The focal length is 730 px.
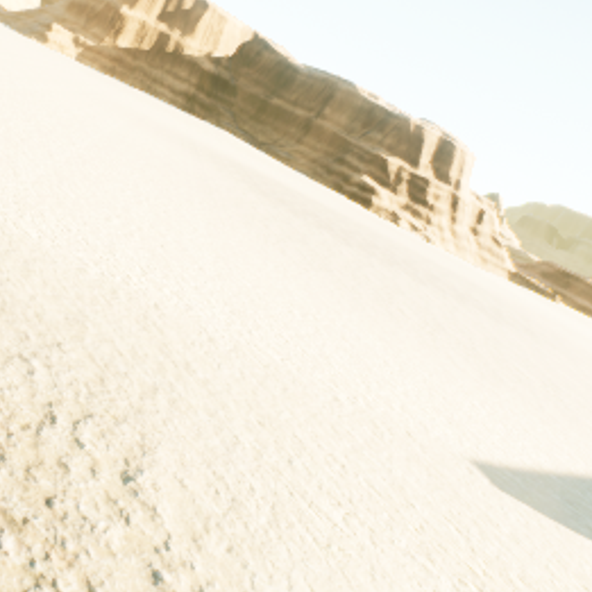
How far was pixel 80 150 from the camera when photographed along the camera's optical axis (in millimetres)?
18548

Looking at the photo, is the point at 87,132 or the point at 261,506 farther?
the point at 87,132

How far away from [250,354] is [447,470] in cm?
270

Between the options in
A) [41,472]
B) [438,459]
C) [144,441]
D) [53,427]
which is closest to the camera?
[41,472]

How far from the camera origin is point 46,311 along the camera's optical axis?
7.29m

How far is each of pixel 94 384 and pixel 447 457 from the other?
5622 millimetres

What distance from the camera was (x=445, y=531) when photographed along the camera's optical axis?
26.6ft

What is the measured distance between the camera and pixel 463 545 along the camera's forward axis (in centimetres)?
805

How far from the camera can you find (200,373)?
823 cm

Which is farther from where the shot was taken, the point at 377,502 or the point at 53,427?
the point at 377,502

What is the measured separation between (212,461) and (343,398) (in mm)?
4172

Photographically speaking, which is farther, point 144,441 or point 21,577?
point 144,441

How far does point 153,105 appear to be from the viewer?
7154 centimetres

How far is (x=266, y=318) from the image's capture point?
482 inches

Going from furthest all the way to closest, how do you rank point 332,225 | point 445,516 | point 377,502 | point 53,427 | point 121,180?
point 332,225 > point 121,180 > point 445,516 > point 377,502 > point 53,427

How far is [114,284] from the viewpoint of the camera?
9398mm

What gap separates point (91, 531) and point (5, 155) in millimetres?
10248

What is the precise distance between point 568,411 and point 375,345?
7.39 meters

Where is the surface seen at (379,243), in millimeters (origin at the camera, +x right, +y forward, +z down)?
(4741, 45590, -3441)

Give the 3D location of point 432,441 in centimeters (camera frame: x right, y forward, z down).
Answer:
(169, 1089, 179)

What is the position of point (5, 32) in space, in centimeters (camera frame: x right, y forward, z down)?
(-2848, 6470, -2569)

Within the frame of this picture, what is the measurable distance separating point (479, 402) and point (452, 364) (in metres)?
2.60

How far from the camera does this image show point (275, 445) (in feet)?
24.9
